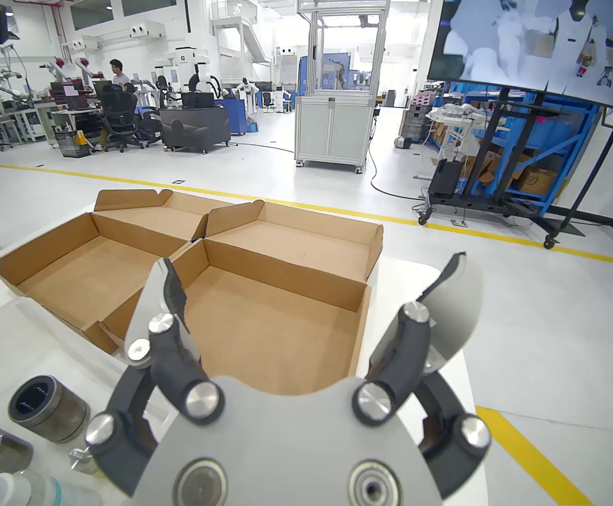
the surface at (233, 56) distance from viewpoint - 5.06 m.
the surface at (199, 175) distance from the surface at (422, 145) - 4.13 m.
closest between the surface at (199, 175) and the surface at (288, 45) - The surface at (199, 175).
